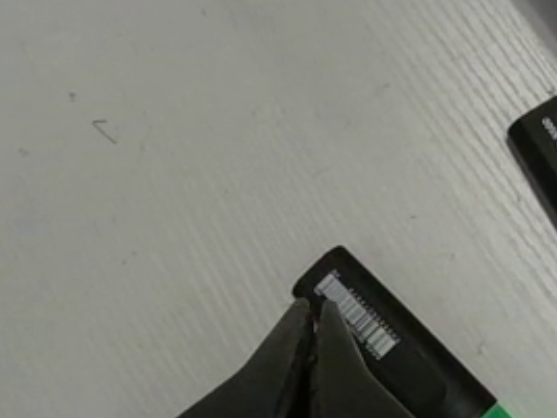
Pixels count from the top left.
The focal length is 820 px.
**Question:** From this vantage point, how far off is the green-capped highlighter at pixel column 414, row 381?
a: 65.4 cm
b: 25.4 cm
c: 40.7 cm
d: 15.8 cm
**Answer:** b

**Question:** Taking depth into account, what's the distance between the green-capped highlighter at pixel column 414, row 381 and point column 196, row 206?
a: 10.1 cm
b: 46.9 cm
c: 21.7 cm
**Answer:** a

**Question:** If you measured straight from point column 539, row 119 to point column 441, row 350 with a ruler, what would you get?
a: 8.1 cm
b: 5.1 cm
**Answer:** a

